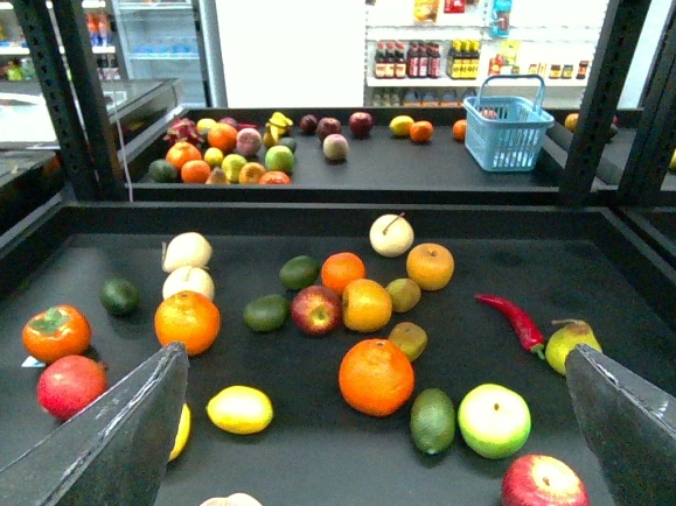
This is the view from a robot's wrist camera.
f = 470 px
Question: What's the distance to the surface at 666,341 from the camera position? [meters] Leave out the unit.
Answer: 0.730

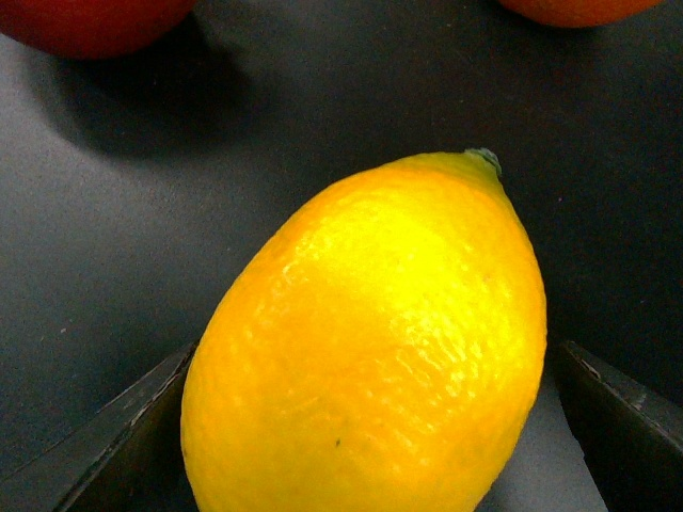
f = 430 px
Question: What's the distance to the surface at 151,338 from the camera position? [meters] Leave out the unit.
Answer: 0.120

